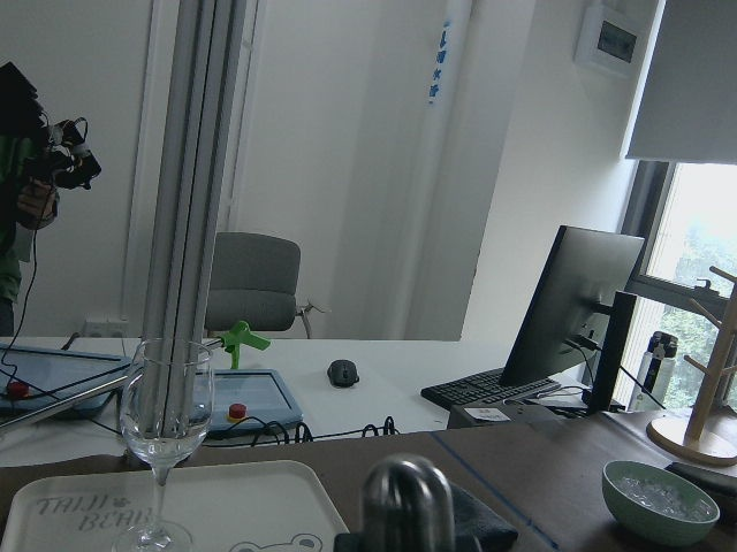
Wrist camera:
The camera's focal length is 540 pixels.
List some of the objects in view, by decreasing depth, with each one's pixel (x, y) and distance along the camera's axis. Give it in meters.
1. gray office chair: [255, 276]; 2.393 m
2. black keyboard: [485, 386]; 1.330 m
3. clear plastic bottle: [656, 365]; 1.256 m
4. black computer mouse: [342, 373]; 1.229 m
5. green plastic clamp: [240, 332]; 1.151 m
6. black computer monitor: [577, 306]; 1.096 m
7. wooden mug rack: [690, 439]; 0.970 m
8. green bowl: [658, 505]; 0.674 m
9. white tray: [280, 506]; 0.589 m
10. clear wine glass: [166, 408]; 0.451 m

